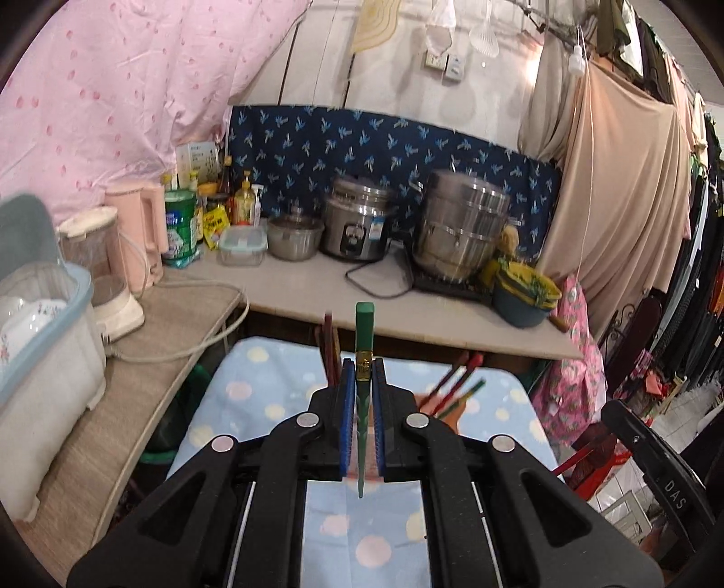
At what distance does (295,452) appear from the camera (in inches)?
2.38

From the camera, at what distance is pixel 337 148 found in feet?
3.209

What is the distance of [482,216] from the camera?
719 millimetres

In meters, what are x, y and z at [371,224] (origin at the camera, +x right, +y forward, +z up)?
(0.027, 0.849, 0.214)

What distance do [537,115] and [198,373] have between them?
160.2cm

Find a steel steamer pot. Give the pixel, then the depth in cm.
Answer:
[462,226], 74.1 cm

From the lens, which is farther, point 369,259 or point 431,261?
point 369,259

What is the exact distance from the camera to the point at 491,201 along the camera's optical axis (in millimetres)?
698

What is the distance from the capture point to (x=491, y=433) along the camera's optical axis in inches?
17.69

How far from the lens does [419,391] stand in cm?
53.4

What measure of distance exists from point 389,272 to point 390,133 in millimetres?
544

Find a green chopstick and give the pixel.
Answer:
(363, 335)

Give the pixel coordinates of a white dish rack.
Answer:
[41,344]

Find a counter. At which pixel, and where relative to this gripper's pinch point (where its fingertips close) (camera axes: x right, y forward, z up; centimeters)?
(317,294), offset (-11.8, 58.4, 3.1)

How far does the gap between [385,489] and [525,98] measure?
1.510 meters

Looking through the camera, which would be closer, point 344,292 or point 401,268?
point 344,292

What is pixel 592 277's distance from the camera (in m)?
0.996

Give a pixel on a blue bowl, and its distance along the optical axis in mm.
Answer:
[516, 309], 751 mm

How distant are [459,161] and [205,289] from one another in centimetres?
99.4

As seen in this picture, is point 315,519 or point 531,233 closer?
point 315,519

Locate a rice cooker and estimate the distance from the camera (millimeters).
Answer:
(358, 226), 841 millimeters

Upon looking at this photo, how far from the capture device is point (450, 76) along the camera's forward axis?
867 mm

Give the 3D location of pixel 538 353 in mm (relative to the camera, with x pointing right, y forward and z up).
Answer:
(513, 683, -176)
